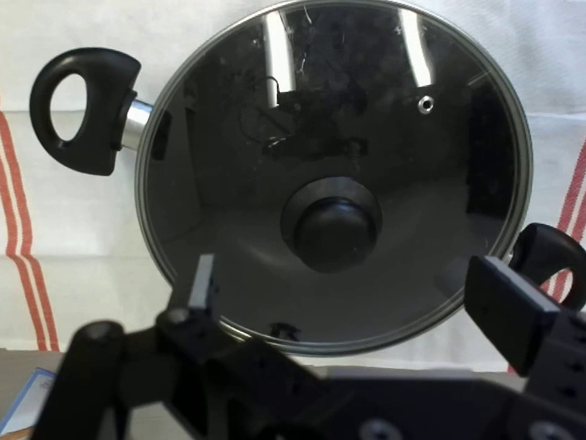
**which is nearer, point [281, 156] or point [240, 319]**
Point [281, 156].

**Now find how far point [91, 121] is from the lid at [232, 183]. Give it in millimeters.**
95 mm.

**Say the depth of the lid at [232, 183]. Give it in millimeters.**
274 mm.

